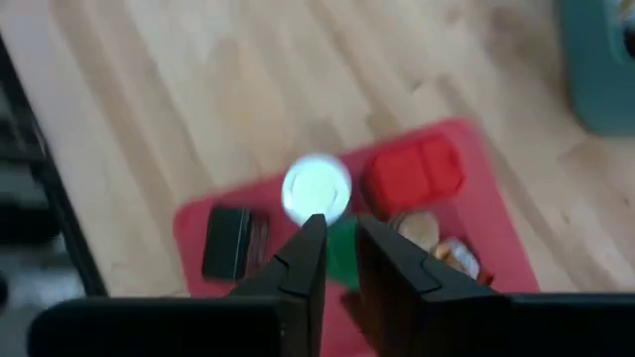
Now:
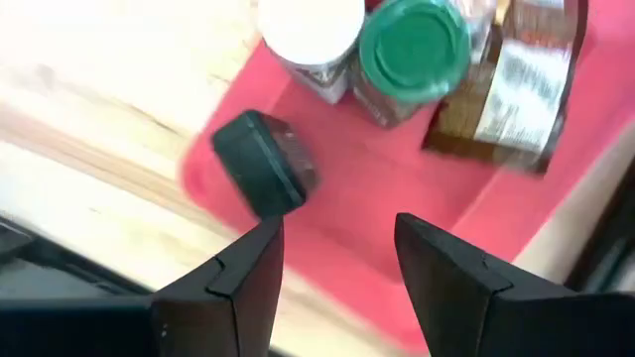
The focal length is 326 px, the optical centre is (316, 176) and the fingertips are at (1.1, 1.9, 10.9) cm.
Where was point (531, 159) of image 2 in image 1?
out of view
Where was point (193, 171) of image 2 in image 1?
[187, 216]
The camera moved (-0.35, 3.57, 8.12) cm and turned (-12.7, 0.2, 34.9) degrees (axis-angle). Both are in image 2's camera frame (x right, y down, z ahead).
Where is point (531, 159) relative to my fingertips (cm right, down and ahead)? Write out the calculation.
Same point in image 1: out of view, so can't triangulate
Estimated depth ≈ 19.2 cm
Right of the camera = (x - centre x) * depth / focal length = (531 - 316) * 19.2 / 326 = 12.7 cm
Down from the camera = (y - centre y) * depth / focal length = (159 - 176) * 19.2 / 326 = -1.0 cm
From the fingertips = (right, down, depth) - fingertips = (12.7, -1.0, 19.2) - (1.1, 1.9, 10.9) = (11.6, -2.9, 8.3) cm
Would the fingertips close on that exact spot? no
